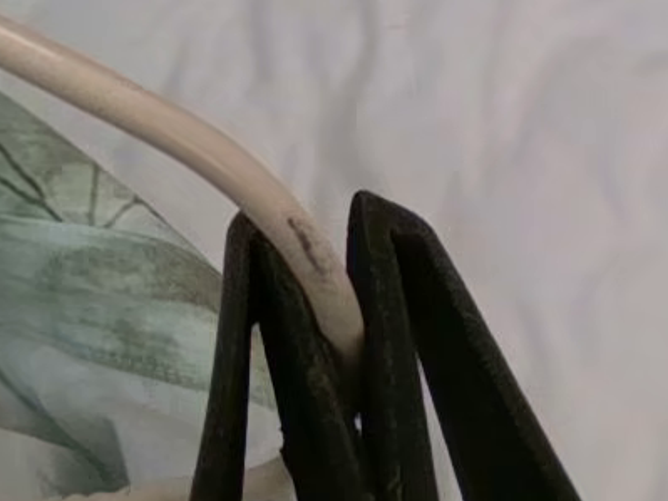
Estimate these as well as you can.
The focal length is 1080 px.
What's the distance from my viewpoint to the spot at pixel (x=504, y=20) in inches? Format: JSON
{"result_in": 18.1}
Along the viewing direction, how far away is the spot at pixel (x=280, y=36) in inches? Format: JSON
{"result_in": 17.7}
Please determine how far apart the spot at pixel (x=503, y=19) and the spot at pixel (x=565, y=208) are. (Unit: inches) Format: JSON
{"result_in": 3.4}
